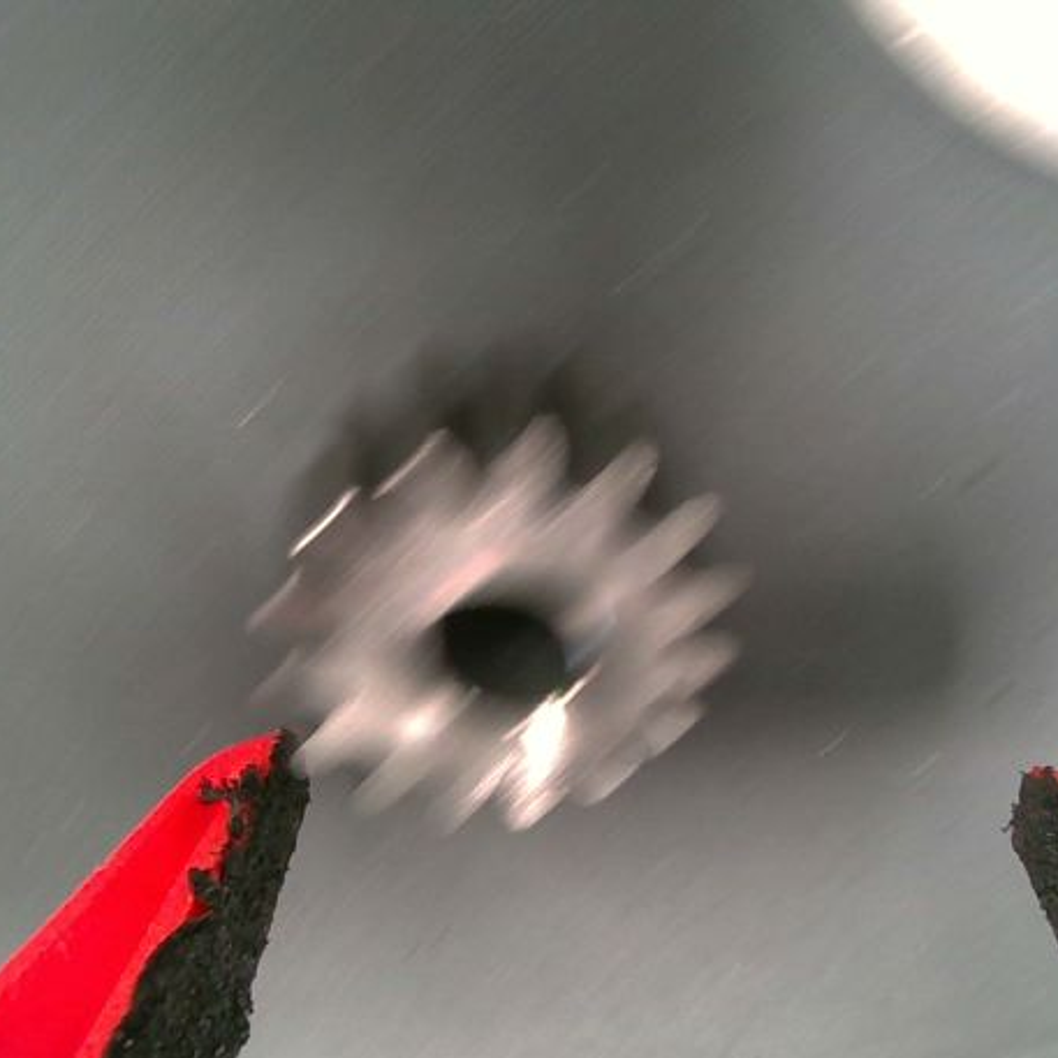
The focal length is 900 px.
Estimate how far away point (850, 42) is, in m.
0.08
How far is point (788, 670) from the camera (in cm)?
12.0
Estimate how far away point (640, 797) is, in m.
0.13
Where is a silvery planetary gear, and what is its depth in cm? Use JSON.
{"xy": [450, 533], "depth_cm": 8.6}
